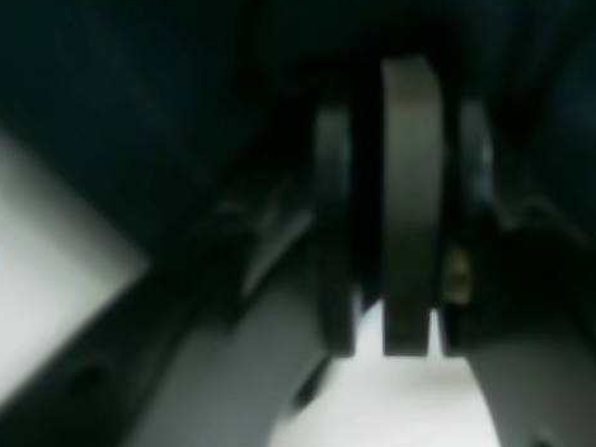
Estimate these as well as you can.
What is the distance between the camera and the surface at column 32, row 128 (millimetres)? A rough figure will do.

125 mm.

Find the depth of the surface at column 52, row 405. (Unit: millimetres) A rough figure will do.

65 mm.

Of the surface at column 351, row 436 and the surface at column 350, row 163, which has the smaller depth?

The surface at column 350, row 163.

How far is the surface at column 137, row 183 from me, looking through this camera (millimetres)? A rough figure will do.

123 mm.

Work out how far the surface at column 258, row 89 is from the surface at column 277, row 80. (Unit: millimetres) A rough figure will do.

4 mm.

